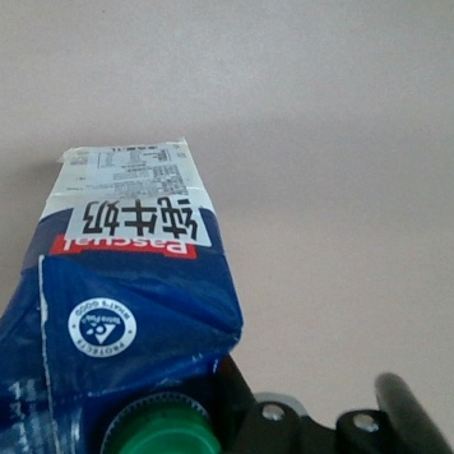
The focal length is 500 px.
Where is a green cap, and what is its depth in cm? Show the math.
Pixel: (161, 444)
Endpoints: (105, 440), (217, 440)
Size in the image = 217 − 105 = 112 px
Actual size ≈ 2.7 cm
Distance from the camera = focal length × actual size ÷ size in the image = 500 × 2.7 ÷ 112 = 12.1 cm
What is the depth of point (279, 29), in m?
0.40
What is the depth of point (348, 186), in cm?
42.4
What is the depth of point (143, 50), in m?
0.40
